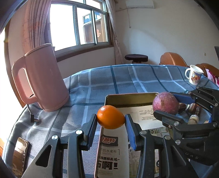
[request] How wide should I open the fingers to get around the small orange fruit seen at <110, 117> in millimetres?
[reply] 38
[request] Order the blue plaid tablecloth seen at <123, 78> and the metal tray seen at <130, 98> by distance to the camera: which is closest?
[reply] metal tray
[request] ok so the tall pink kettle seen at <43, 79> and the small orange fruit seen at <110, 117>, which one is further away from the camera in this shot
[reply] tall pink kettle
